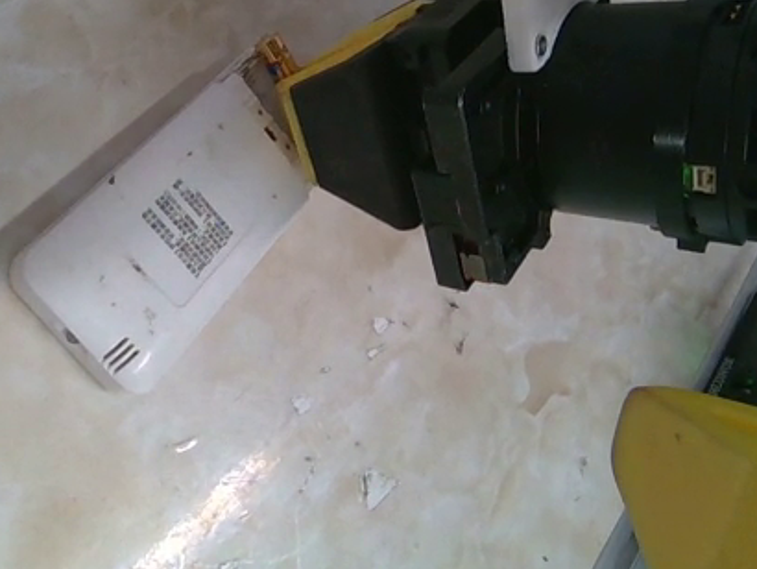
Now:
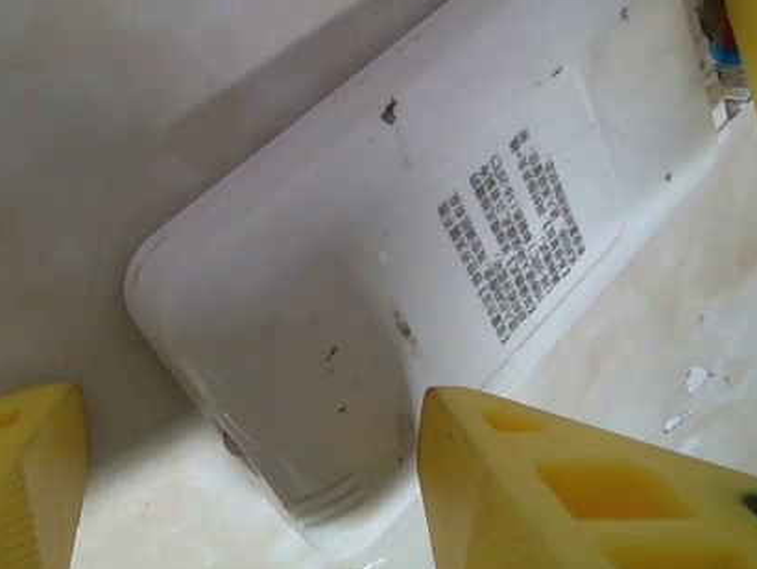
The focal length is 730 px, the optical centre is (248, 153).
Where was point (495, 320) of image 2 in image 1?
[188, 265]
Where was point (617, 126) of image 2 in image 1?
[232, 174]
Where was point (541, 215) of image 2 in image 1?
[201, 216]
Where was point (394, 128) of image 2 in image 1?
[114, 185]
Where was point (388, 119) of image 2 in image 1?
[112, 183]
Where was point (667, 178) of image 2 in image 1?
[274, 197]
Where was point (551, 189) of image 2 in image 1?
[202, 204]
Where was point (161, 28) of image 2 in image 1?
[10, 171]
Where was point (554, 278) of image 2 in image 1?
[218, 245]
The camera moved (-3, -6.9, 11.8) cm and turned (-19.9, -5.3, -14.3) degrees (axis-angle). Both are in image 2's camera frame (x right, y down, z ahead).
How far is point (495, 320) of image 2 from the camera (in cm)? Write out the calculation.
Same point in image 1: (188, 265)
Lens distortion: small
Corrected for the turn = (188, 265) rotated by (19.9, 5.3, 14.3) degrees = (261, 1)
Disparity in y = 1 - 320 = -319 px
Pixels from centre = 1 - 153 = -152 px
Depth = (focal length × move down - pixels from centre × move ahead) / disparity = (730 × (-6.9) - (-152) × 11.8) / (-319) = (-5037 - (-1793.6)) / (-319) = -3243.4 / (-319) = 10.2 cm
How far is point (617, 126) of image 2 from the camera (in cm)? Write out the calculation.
Same point in image 1: (232, 174)
Lens distortion: small
Corrected for the turn = (232, 174) rotated by (19.9, 5.3, 14.3) degrees = (329, -82)
Disparity in x = 329 - 617 = -288 px
Pixels from centre = 329 - 248 = 81 px
Depth = (focal length × move right - pixels from centre × move ahead) / disparity = (730 × (-3) - 81 × 11.8) / (-288) = (-2190 - 955.8) / (-288) = -3145.8 / (-288) = 10.9 cm
